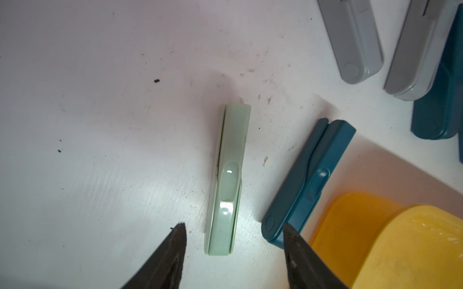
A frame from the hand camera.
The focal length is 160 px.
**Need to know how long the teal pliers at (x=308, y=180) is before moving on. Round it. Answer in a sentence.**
End to end, the teal pliers at (x=308, y=180) spans about 14 cm.

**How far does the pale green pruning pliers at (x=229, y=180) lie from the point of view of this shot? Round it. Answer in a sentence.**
Looking through the camera, the pale green pruning pliers at (x=229, y=180) is about 15 cm away.

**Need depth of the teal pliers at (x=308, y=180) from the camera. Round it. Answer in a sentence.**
From the viewpoint of this photo, the teal pliers at (x=308, y=180) is 16 cm away.

